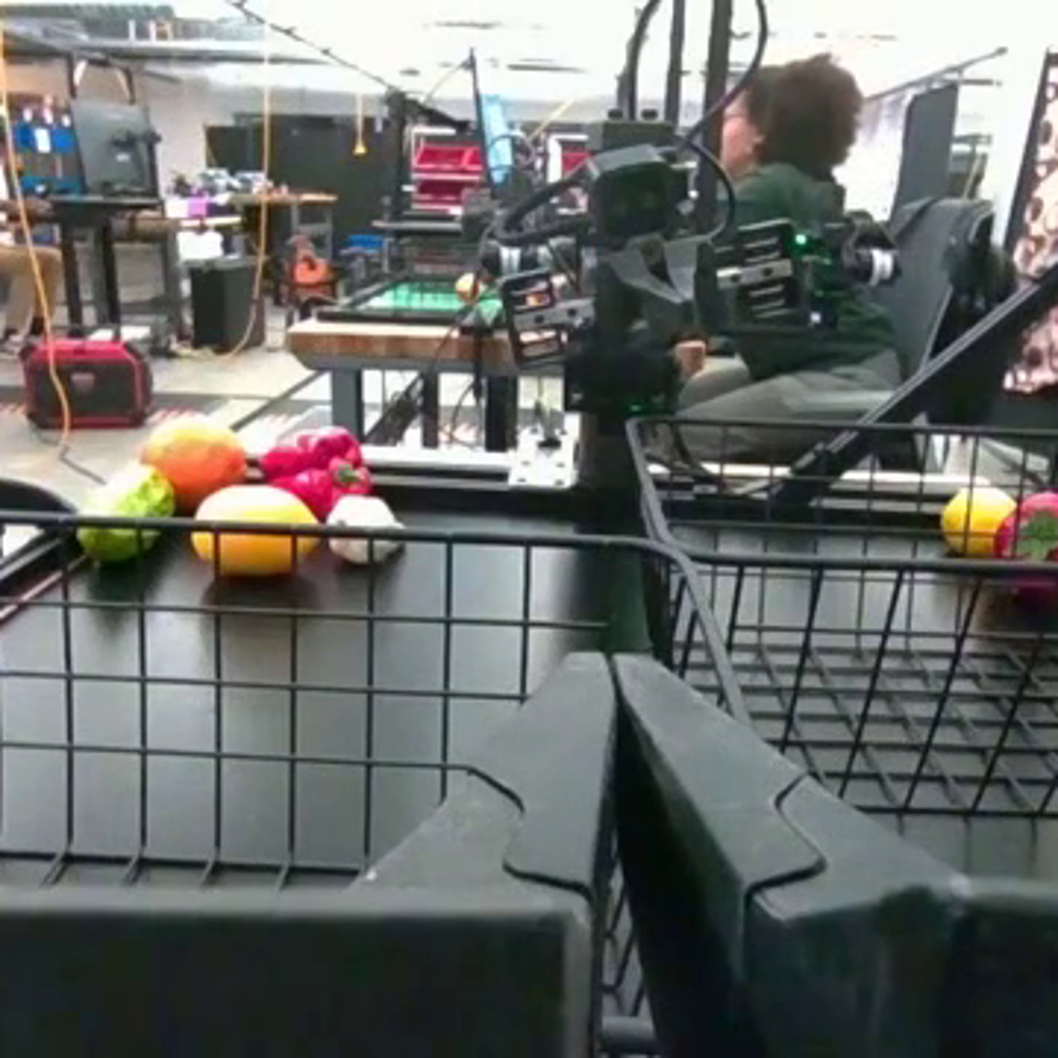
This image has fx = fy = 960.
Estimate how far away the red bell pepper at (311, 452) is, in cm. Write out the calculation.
True size ≈ 7.7 cm
Opposite edges: (263, 462), (358, 443)
Apparent size = √((358 − 263)² + (462 − 443)²) = 97 px
Depth = focal length × true size ÷ apparent size = 960 × 7.7 ÷ 97 = 76.2 cm
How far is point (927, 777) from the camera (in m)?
0.42
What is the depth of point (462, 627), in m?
0.56
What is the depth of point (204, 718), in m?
0.45
